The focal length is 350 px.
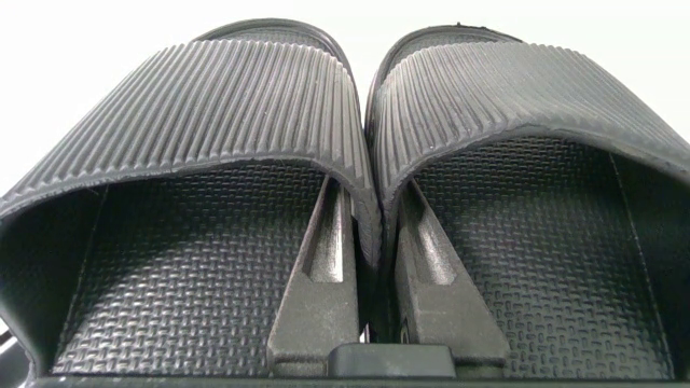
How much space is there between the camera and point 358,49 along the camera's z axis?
15.24 inches

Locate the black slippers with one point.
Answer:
(259, 140)
